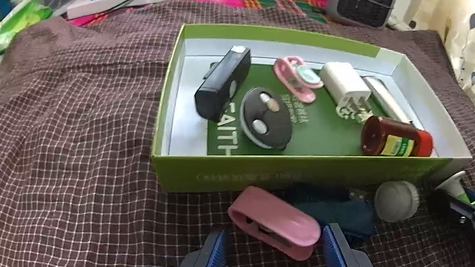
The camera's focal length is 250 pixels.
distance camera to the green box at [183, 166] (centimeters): 11.4
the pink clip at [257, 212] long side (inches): 1.8
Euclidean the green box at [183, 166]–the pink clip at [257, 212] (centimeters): 4.2
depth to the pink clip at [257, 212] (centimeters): 12.0
